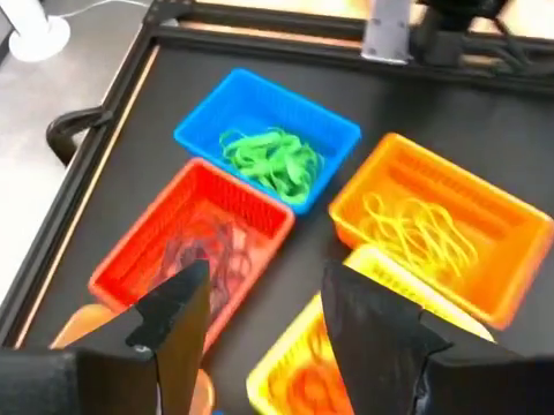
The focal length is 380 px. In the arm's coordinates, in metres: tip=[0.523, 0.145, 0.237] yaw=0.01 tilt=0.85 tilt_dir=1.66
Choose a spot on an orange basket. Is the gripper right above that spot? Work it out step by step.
Orange basket: at (472, 189)
Spot straight below the gripper: (271, 360)
Error right in the picture ~ 0.190 m
Error up in the picture ~ 0.144 m
Picture right, in the arm's axes = (cos(yaw), sin(yaw)) = (cos(0.01), sin(0.01)) = (1.000, 0.010)
Picture up, in the arm's axes = (-sin(yaw), cos(yaw)) = (-0.010, 1.000)
Move = error right * picture right + error up * picture up = 0.190 * (1.000, 0.010) + 0.144 * (-0.010, 1.000) = (0.189, 0.146) m
Target = tip + move = (0.523, 0.145) + (0.189, 0.146) = (0.712, 0.291) m
Distance to move = sqrt(0.189**2 + 0.146**2) = 0.239 m
Lined up (within 0.02 m)? 0.239 >= 0.02, so no
